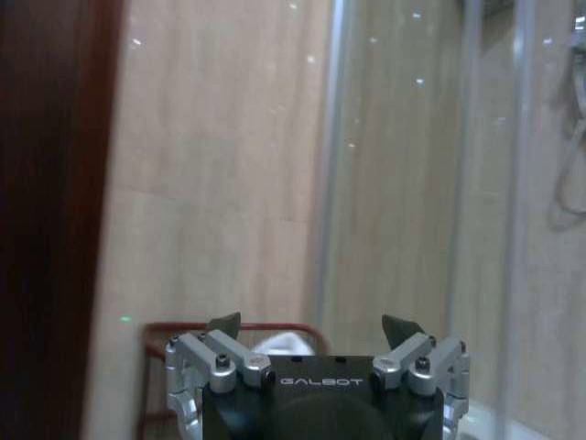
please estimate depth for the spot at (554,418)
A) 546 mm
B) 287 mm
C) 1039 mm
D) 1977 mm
C)

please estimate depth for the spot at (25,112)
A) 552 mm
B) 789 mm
A)

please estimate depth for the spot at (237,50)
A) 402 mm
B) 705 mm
B)

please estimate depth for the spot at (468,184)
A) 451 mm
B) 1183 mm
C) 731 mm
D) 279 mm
B)

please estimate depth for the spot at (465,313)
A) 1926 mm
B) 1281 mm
B)

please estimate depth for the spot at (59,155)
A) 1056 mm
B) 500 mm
B)

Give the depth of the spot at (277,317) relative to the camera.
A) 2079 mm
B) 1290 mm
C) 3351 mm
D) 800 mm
D)

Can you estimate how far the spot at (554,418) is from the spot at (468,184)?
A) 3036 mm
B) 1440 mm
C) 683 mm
C)

